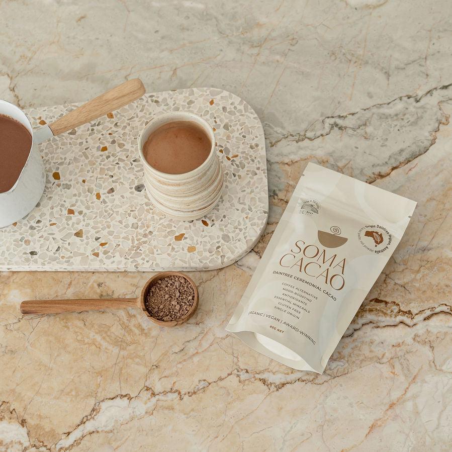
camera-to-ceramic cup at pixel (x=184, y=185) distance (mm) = 704
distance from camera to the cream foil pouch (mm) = 723
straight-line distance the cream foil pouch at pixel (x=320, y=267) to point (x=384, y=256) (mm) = 66
